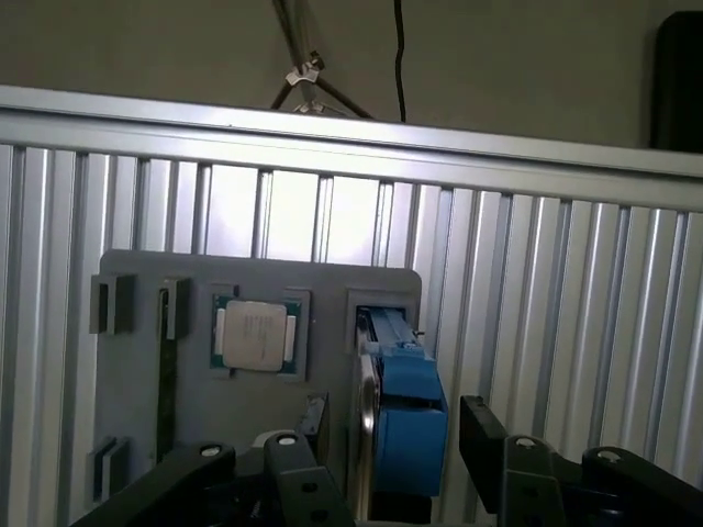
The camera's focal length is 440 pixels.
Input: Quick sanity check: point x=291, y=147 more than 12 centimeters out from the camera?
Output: yes
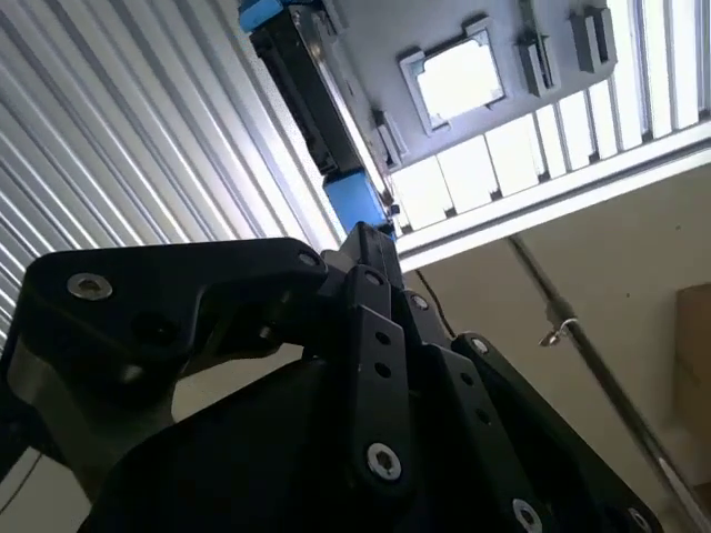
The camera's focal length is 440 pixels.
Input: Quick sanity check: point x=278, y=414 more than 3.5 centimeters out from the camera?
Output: yes
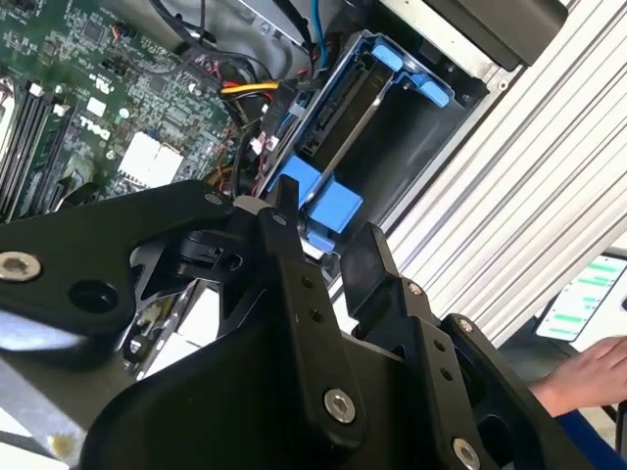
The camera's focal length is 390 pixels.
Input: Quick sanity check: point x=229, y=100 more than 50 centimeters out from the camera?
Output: no
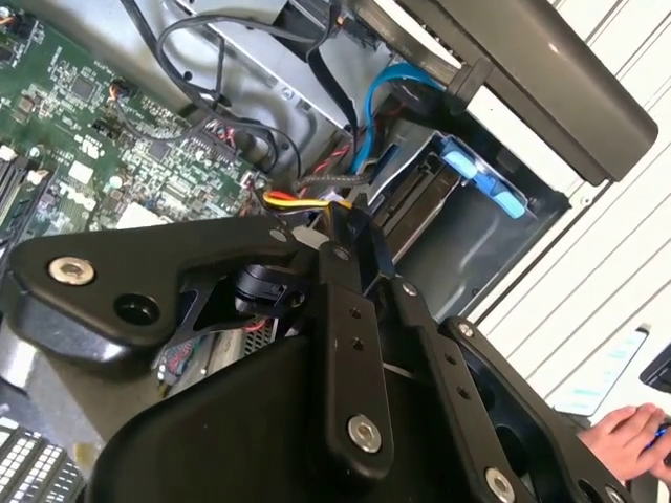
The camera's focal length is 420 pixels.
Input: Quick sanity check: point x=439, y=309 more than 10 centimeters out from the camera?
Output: yes
